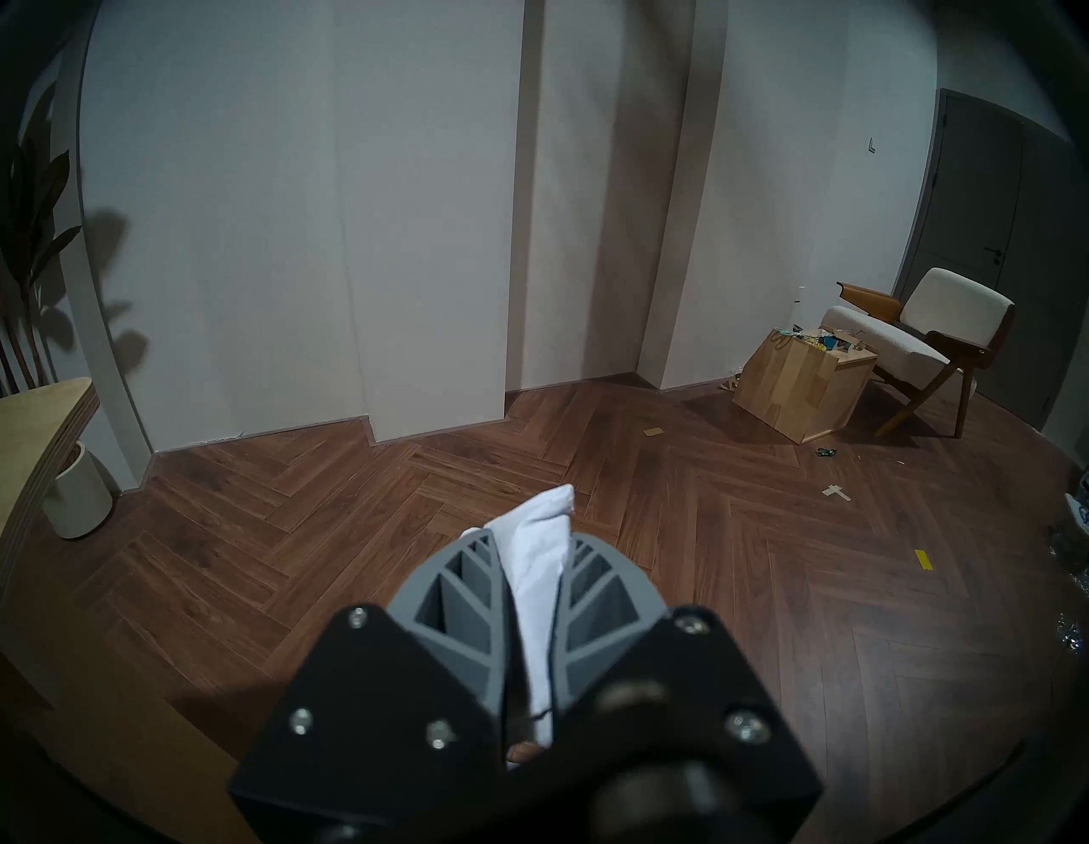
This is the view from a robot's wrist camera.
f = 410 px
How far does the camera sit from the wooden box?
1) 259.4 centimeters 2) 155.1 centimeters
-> 2
